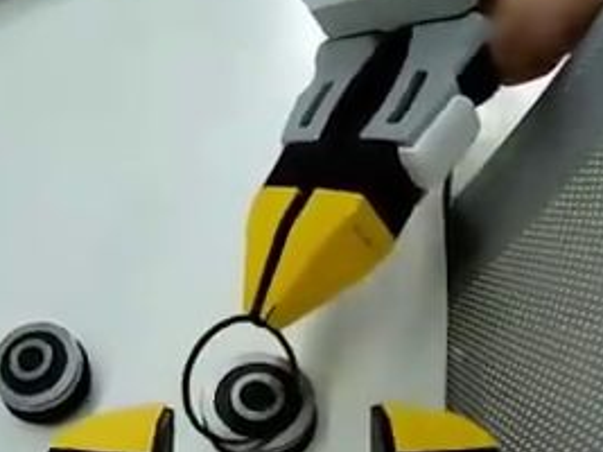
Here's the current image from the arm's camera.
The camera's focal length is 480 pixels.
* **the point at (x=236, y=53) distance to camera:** 0.418 metres
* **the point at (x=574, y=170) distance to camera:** 0.205 metres
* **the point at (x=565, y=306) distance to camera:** 0.187 metres
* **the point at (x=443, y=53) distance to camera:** 0.158 metres
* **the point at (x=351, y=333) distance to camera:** 0.210 metres
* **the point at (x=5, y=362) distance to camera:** 0.165 metres
